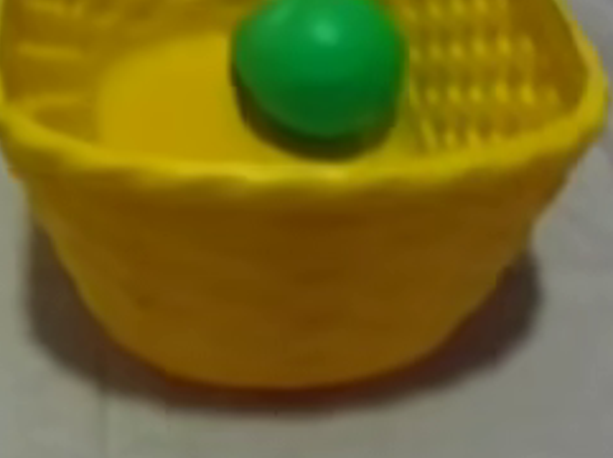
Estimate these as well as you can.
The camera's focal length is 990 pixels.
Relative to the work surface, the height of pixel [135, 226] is 8.4 cm.
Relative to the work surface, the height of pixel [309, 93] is 3.5 cm.
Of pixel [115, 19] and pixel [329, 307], pixel [329, 307] is higher.
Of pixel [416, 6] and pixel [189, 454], pixel [416, 6] is higher.
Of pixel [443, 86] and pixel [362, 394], pixel [362, 394] is lower.
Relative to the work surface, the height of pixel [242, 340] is 3.6 cm.
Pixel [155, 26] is 1.6 cm above the work surface.
